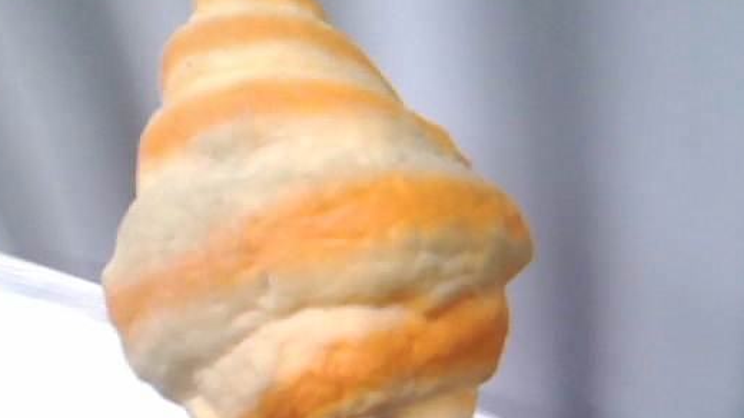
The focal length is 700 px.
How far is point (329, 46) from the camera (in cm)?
12.8
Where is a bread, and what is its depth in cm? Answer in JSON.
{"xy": [319, 238], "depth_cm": 10.4}
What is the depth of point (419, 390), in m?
0.112
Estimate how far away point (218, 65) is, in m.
0.124
